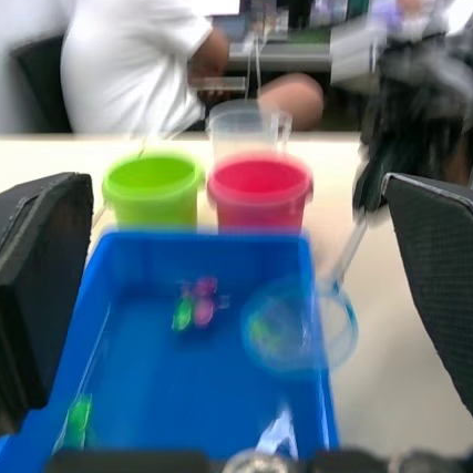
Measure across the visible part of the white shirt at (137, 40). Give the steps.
Physical size ≈ 32.2 cm
Opposite edges: (68, 35), (198, 46)
Size in the image = √((198 − 68)² + (46 − 35)²) = 130 px
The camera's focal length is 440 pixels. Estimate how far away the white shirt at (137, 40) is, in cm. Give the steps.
Distance from the camera = focal length × physical size / size in the image = 440 × 32.2 / 130 = 109.0 cm
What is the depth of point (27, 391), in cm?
6.9
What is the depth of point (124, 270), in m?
0.410
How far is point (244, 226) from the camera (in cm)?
42.0
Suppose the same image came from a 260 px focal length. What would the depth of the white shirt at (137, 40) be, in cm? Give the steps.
Distance from the camera = focal length × physical size / size in the image = 260 × 32.2 / 130 = 64.4 cm
